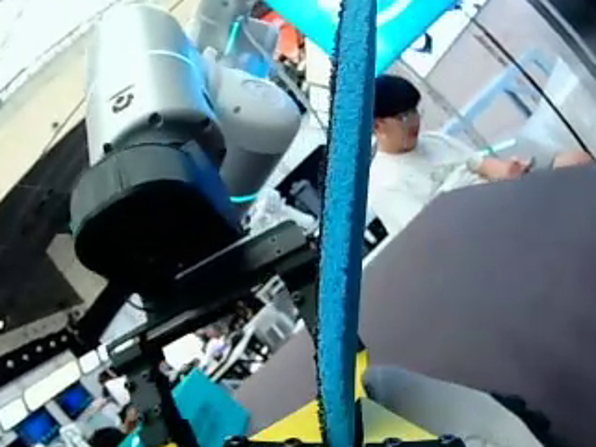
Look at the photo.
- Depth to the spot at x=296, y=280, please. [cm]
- 19.3 cm
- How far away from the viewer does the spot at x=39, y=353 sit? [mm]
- 5467 mm
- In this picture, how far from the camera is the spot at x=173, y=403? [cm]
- 18.6 cm
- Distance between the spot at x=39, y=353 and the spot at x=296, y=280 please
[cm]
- 726.6 cm
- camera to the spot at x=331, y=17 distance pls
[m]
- 1.512 m
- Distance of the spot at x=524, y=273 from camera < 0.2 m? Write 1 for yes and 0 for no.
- 0
